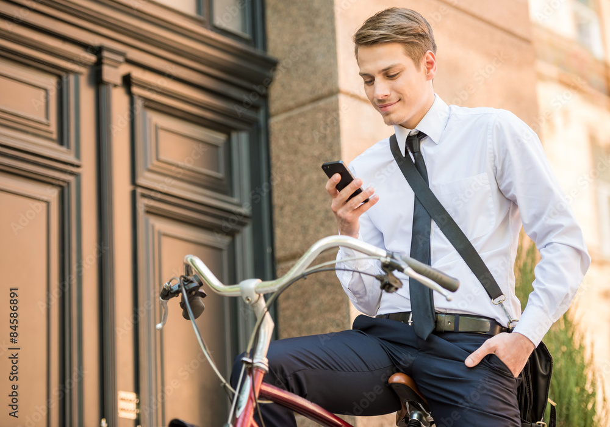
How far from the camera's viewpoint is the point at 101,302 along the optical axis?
14.6 feet

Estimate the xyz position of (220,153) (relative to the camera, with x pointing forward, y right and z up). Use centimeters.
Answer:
(541, -58, 41)

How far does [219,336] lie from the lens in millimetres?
5070

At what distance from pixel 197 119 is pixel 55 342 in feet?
5.96

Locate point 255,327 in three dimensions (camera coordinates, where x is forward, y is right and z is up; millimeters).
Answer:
(2209, -138, -319)

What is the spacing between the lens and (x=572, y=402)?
4.73 m

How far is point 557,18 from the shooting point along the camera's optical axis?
8.55 metres

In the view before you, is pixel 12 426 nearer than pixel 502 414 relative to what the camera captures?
No

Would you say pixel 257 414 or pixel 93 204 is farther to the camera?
pixel 93 204

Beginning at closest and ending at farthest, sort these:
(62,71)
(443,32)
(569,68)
1. (62,71)
2. (443,32)
3. (569,68)

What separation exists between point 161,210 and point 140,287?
55 centimetres

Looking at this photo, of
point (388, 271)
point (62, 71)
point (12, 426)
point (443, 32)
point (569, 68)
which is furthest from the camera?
point (569, 68)

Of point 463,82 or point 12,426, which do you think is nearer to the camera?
point 12,426

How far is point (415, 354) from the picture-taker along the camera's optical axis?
2.76 meters

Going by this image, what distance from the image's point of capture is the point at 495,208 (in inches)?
112

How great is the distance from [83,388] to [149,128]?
1.67 meters

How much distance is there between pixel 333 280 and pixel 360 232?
1834 millimetres

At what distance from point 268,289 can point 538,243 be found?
1133mm

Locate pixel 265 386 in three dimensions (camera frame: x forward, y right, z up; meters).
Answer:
(2.38, -0.12, -0.52)

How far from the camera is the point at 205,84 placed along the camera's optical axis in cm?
533

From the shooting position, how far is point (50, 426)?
4.11 m

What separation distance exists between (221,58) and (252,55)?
267 mm

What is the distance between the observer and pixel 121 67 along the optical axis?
4910mm
